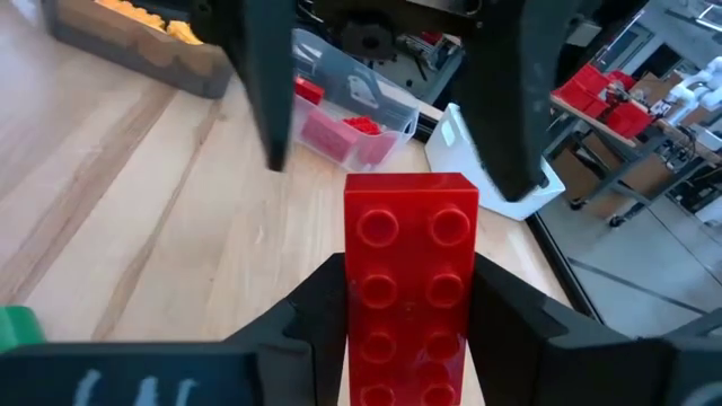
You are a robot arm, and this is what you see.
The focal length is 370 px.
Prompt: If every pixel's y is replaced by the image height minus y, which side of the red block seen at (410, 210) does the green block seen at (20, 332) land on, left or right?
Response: Left.

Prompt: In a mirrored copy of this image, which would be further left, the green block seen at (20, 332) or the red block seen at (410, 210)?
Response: The red block.

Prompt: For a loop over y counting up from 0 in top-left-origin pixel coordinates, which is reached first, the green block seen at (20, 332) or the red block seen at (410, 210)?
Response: The red block.

